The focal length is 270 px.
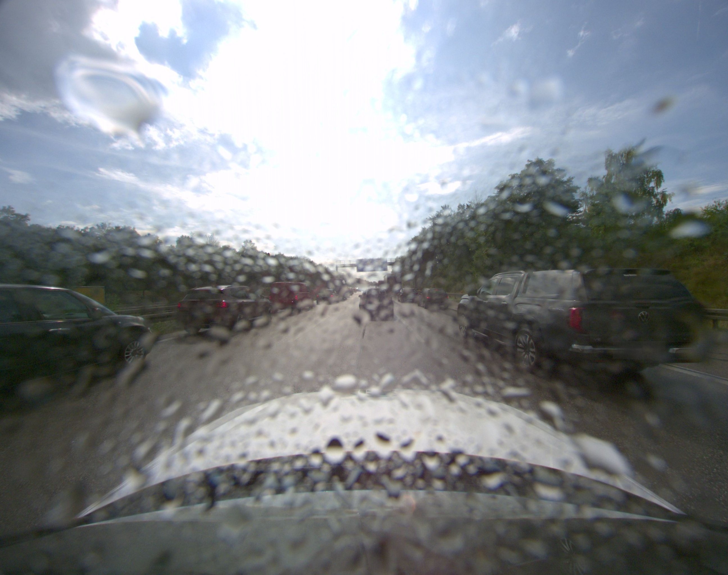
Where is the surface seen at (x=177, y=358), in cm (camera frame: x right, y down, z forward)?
(-416, 157, 592)

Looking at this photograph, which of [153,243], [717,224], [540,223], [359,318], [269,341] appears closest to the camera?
[269,341]

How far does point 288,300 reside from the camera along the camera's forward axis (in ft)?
54.6

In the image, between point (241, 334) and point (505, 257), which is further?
point (505, 257)

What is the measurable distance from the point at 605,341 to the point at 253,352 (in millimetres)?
6704

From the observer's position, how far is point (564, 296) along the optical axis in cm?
402

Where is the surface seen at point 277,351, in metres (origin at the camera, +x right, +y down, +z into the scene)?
(-2.20, 1.55, 6.50)

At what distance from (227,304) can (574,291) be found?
9.20 meters

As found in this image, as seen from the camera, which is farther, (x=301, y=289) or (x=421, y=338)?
(x=301, y=289)

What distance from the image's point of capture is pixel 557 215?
2325 cm

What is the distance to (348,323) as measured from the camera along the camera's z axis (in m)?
11.5

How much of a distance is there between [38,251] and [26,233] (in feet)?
12.7

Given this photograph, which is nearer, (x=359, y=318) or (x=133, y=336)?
(x=133, y=336)

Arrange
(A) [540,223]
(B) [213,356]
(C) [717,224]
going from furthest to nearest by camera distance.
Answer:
(A) [540,223] > (C) [717,224] > (B) [213,356]

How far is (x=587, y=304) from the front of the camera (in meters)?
3.69

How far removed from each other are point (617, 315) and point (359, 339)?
5.70 metres

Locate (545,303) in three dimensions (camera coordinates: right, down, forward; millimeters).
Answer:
(2774, 274, 4278)

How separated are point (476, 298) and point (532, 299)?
226 centimetres

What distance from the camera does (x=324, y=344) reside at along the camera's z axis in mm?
7304

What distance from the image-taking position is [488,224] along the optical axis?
27.7m

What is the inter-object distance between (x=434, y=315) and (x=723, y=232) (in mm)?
17086

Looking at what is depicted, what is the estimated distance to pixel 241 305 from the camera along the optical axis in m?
10.0

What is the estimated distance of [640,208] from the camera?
3790 cm
